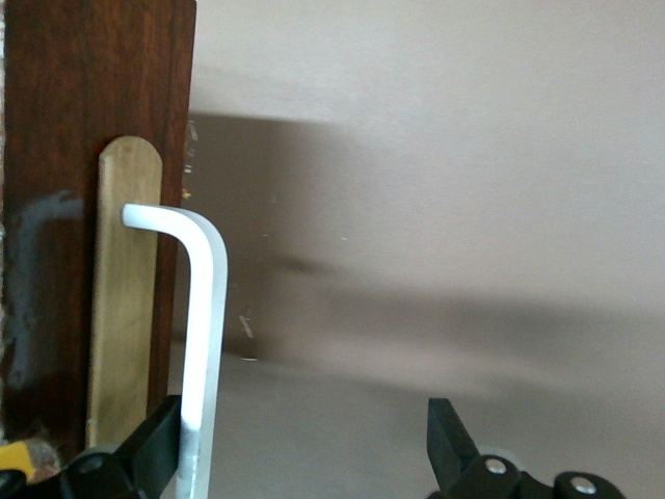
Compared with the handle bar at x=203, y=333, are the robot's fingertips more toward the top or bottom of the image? Bottom.
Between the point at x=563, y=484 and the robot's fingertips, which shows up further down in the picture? The point at x=563, y=484.
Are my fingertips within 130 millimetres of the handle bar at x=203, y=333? Yes.
